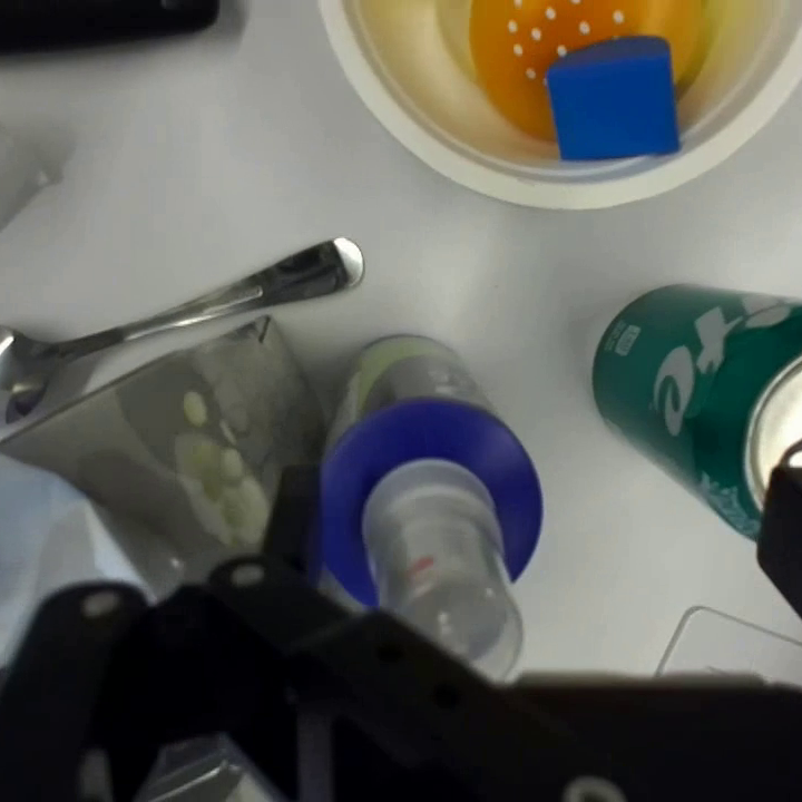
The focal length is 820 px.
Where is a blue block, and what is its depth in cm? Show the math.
Pixel: (609, 85)
Endpoints: (552, 104), (673, 92)
Apparent span = sqrt((673 - 552)**2 + (104 - 92)**2) = 122 px
True span ~ 3.5 cm
Depth = focal length * true span / apparent span = 820 * 3.5 / 122 = 23.5 cm
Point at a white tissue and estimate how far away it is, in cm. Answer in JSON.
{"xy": [36, 547], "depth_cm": 16.2}
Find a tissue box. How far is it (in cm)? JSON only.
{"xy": [174, 443], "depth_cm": 18.2}
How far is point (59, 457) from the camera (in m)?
0.181
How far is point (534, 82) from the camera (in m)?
0.262
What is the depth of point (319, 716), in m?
0.095
